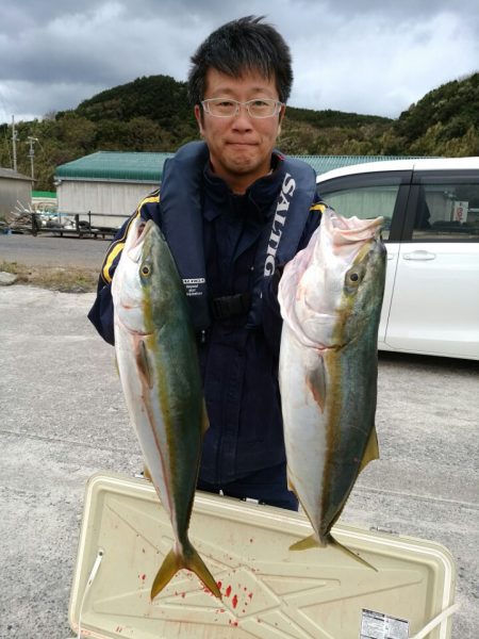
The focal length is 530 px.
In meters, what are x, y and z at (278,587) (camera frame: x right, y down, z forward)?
(0.15, 1.06, 2.11)

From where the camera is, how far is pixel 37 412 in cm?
459

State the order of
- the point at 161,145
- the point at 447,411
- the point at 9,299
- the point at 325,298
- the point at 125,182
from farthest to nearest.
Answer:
the point at 161,145
the point at 125,182
the point at 9,299
the point at 447,411
the point at 325,298

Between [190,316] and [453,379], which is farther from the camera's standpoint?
[453,379]

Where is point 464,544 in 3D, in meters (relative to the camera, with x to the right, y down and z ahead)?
(1.30, 1.30, 3.05)

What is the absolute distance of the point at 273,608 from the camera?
2098 millimetres

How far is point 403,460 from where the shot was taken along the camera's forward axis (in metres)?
4.04

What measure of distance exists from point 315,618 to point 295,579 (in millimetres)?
157

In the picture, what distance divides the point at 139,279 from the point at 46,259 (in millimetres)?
15075

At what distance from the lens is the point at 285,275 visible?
157 centimetres

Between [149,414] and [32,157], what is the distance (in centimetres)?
6594

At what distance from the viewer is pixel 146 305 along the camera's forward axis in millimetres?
1581

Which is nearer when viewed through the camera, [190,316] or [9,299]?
[190,316]

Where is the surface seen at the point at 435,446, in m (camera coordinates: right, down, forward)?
(1.58, 1.02, 4.27)

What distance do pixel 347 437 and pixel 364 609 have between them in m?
0.92

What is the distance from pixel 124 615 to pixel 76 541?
86 cm

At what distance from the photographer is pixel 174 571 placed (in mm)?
1795

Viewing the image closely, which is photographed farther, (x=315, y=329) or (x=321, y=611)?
(x=321, y=611)

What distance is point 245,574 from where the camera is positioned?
2146 mm

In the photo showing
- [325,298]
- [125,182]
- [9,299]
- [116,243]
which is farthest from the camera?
[125,182]

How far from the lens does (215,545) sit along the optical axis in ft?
7.16

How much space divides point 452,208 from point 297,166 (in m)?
4.19

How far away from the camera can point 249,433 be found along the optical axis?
207 cm
